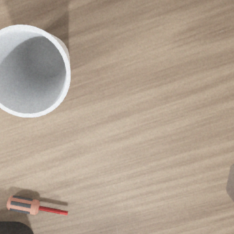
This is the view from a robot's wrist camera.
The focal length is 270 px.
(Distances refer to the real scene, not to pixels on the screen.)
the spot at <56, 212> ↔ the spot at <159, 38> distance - 9.8 in
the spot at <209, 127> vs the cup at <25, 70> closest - the cup at <25, 70>
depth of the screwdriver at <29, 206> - 13.3 in
